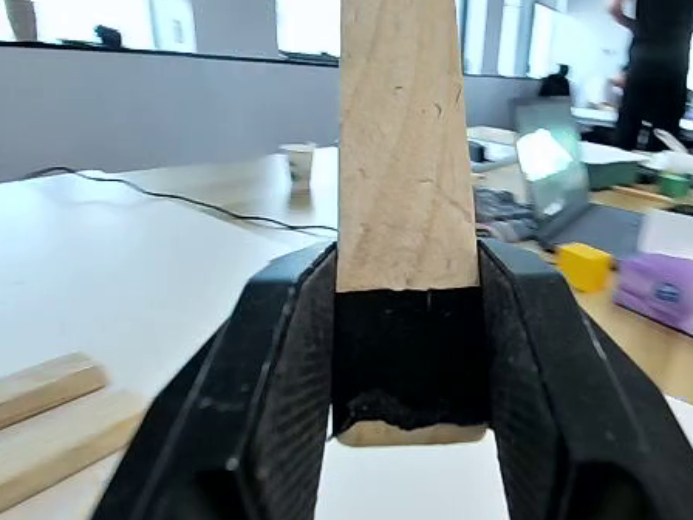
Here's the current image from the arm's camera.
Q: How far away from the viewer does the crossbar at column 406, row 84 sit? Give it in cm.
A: Its depth is about 10.0 cm.
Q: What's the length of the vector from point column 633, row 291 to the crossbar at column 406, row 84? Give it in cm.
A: About 54.2 cm, straight-line.
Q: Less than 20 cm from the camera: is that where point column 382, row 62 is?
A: yes
